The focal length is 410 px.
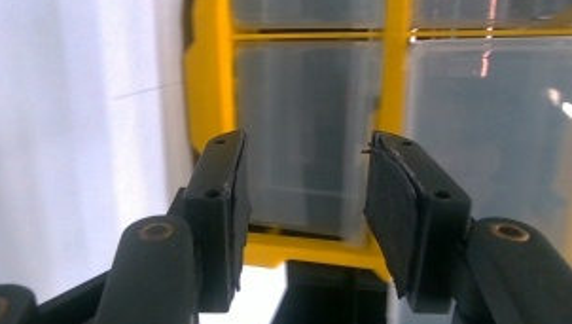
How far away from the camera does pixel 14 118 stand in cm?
12.5

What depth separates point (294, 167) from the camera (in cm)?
24.3

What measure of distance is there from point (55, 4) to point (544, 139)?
0.730 ft

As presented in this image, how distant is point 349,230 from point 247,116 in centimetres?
8.7

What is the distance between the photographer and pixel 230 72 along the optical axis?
0.228m

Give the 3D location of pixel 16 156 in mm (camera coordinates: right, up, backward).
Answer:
(-85, 2, -127)

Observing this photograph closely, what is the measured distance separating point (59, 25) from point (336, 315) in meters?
1.131

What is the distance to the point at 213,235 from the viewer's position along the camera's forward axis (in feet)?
0.252

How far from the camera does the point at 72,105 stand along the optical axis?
14.9 cm

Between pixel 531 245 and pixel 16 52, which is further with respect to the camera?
pixel 16 52

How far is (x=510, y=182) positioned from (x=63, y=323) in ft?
0.710

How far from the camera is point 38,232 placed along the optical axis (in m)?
0.138

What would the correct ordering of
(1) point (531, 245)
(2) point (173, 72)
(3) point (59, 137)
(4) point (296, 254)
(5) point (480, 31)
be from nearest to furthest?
(1) point (531, 245)
(3) point (59, 137)
(5) point (480, 31)
(2) point (173, 72)
(4) point (296, 254)

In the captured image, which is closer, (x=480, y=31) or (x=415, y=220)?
(x=415, y=220)

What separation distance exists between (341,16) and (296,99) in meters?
0.050

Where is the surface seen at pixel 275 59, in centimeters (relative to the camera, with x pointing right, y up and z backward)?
(-0.6, 5.6, -22.5)

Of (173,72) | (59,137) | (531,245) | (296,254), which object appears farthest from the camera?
(296,254)

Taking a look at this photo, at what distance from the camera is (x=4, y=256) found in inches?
4.94

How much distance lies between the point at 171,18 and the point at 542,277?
0.203 m

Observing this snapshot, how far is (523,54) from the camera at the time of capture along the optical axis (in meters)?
0.196

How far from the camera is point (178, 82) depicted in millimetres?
225

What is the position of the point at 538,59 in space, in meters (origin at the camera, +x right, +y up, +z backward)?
(0.120, 0.048, -0.196)

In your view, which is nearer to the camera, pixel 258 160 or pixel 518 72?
pixel 518 72
